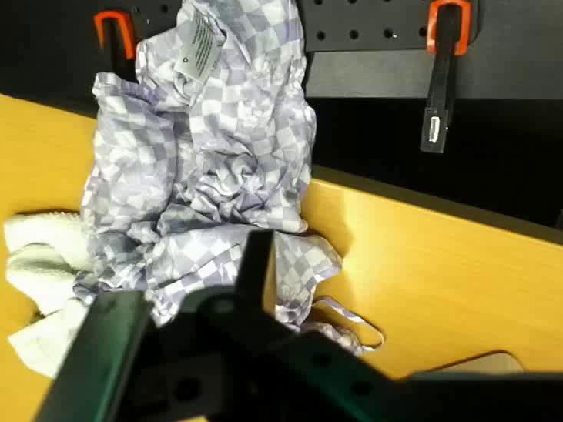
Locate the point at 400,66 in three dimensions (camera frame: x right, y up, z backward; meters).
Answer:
(0.089, 0.109, -0.415)

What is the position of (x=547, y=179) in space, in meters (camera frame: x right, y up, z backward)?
(0.528, 0.062, -1.078)

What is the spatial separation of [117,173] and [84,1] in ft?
0.477

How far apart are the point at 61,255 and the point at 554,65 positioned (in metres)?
0.500

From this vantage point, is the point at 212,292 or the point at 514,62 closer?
the point at 212,292

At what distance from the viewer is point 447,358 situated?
0.525 meters

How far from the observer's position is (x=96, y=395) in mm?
90

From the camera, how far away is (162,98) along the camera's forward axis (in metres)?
0.488

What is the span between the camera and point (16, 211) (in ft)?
2.053

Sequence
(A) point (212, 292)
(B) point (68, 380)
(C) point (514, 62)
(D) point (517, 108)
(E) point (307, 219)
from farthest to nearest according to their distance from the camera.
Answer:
(D) point (517, 108) → (E) point (307, 219) → (C) point (514, 62) → (A) point (212, 292) → (B) point (68, 380)

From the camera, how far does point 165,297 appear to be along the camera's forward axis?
0.450 m

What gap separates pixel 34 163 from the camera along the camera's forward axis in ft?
1.918

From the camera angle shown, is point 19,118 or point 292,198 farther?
point 19,118

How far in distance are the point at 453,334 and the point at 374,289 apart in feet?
0.271

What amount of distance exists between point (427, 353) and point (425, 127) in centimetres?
24.1

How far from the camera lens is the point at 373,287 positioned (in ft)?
1.686

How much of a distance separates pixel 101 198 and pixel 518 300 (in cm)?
38.4

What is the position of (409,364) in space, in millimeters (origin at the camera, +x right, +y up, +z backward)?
(124, -149, -544)

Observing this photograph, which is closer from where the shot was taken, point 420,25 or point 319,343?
point 319,343

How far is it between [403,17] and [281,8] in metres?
0.089

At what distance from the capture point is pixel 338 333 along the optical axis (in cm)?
52.7

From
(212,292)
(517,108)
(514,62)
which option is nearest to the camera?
(212,292)

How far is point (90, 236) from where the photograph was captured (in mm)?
536
